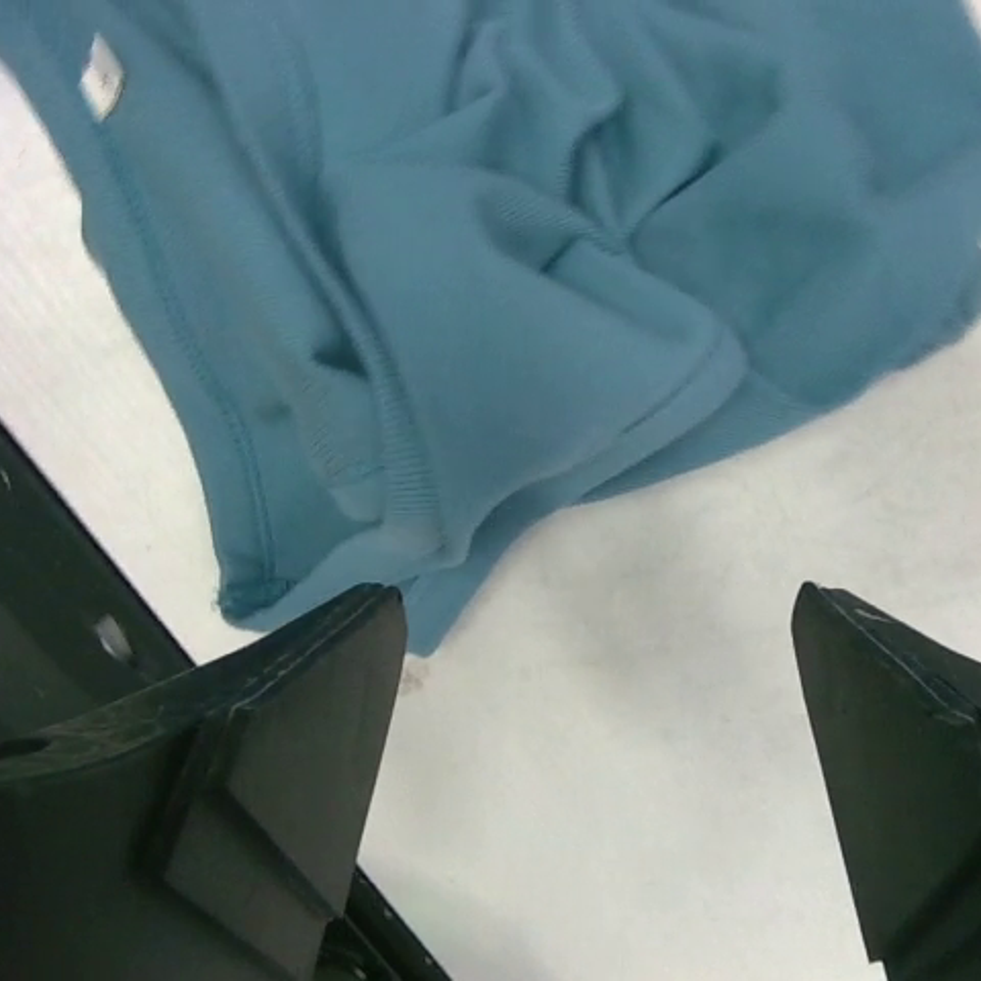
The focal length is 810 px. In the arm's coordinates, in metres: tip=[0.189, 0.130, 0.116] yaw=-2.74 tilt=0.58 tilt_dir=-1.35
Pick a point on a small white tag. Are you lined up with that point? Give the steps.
Small white tag: pixel (103, 76)
Spot straight below the gripper: (557, 477)
Error right in the picture ≈ -0.109 m
Error up in the picture ≈ 0.099 m
Picture right, in the arm's axes = (cos(yaw), sin(yaw)) = (cos(-2.74), sin(-2.74)) = (-0.920, -0.391)
Picture up, in the arm's axes = (-sin(yaw), cos(yaw)) = (0.391, -0.920)
Move = error right * picture right + error up * picture up = -0.109 * (-0.920, -0.391) + 0.099 * (0.391, -0.920) = (0.139, -0.048) m
Goal = tip + move = (0.189, 0.130) + (0.139, -0.048) = (0.328, 0.082) m
Length of the move = sqrt(0.139^2 + (-0.048)^2) = 0.147 m
Lined up (within 0.02 m)? 0.147 >= 0.02, so no
